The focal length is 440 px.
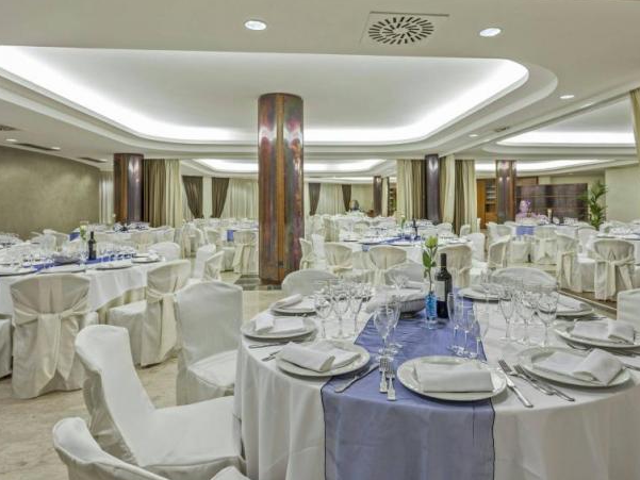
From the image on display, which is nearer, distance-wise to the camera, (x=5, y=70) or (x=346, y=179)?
(x=5, y=70)

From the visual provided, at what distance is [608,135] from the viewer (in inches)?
444

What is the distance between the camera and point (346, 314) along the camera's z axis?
222 centimetres

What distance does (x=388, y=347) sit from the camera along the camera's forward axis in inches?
64.3

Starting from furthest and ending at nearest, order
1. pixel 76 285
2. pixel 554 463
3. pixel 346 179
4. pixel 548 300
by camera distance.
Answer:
pixel 346 179, pixel 76 285, pixel 548 300, pixel 554 463

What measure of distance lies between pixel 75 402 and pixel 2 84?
4846 mm

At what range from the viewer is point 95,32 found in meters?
3.96

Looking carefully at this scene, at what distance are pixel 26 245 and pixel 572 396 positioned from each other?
518 centimetres

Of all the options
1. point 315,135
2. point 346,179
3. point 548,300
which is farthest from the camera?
point 346,179

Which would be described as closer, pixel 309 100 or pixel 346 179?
pixel 309 100

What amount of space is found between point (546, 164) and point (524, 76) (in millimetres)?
13641

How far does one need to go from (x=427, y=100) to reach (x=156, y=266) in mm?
6033

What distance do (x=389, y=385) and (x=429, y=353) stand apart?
1.30 ft

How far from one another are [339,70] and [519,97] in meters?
2.70

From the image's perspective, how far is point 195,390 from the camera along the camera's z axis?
94.0 inches

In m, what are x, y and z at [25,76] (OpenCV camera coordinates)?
(-4.10, -2.29, 6.41)

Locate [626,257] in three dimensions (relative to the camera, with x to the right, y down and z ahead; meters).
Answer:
(4.08, 0.23, 5.63)

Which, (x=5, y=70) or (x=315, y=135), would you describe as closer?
(x=5, y=70)

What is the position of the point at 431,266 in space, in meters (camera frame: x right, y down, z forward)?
(0.58, 0.14, 2.23)

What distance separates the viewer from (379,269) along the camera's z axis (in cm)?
547

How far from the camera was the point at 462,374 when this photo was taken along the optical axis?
1235mm

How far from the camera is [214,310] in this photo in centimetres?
265

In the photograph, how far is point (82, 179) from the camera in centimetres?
1492
